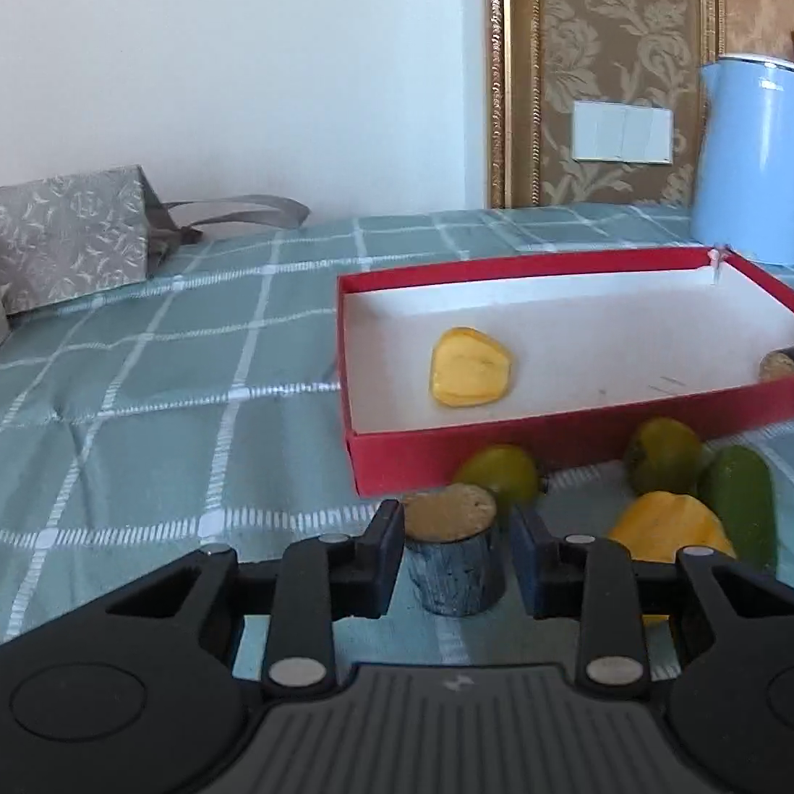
Query: Looking from the camera, where would a wedge on the blue kettle stop it from drifting sideways into the yellow fruit at 469,364, left or right?
Result: Left
Query: Moving the grey paper bag at 51,240 which way, right or left, would make it more off-centre in the picture?
Result: Left
Query: To crop away whatever lies beyond the yellow fruit at 469,364, on the side opposite the blue kettle, which edge of the image would you trim, right or left?
Result: Left
